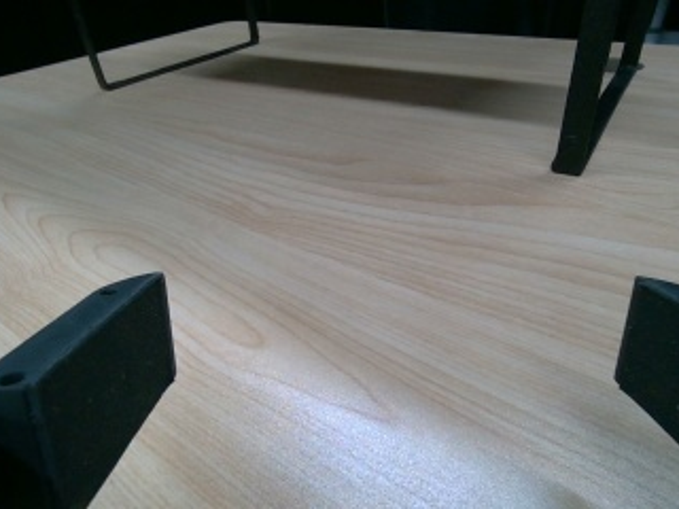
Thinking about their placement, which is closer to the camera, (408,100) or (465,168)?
(465,168)

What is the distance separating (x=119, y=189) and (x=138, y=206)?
3.6cm

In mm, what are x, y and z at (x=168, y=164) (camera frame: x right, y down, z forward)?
(-135, -72, 369)

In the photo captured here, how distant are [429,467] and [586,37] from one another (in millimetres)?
252

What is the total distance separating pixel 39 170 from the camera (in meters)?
0.38

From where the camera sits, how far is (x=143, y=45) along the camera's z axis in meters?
0.79

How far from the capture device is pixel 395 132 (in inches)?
15.28

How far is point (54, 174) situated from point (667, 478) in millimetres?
423

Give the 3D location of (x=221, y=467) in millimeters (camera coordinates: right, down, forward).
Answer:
(-39, 71, 155)

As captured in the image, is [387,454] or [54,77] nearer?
[387,454]

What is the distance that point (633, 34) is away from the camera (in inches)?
18.37

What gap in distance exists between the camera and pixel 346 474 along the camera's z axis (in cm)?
15.0

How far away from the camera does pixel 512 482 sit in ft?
0.47

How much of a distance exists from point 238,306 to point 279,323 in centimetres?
2.5

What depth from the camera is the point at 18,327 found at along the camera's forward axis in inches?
8.73

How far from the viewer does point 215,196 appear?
0.32 metres

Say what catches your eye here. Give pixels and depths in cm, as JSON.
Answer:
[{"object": "rack leg", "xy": [593, 90], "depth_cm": 27.1}]

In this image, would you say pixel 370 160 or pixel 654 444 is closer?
pixel 654 444
